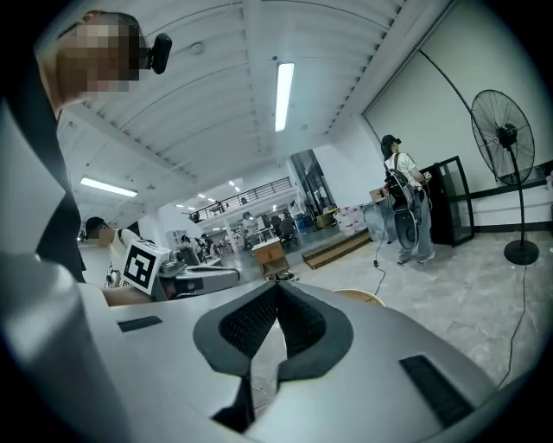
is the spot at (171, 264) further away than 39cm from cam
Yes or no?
No.
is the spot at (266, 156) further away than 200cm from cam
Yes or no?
Yes.
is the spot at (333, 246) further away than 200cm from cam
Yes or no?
Yes.
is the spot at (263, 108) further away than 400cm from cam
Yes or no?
No.
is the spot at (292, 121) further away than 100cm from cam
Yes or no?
Yes.
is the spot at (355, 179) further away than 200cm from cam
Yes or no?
Yes.
